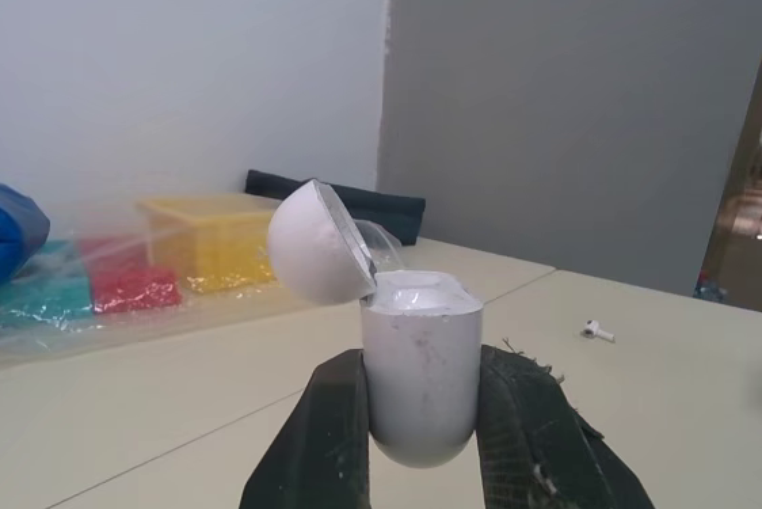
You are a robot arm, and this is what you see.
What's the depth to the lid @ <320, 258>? 0.082 m
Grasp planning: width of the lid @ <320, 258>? 0.016 m
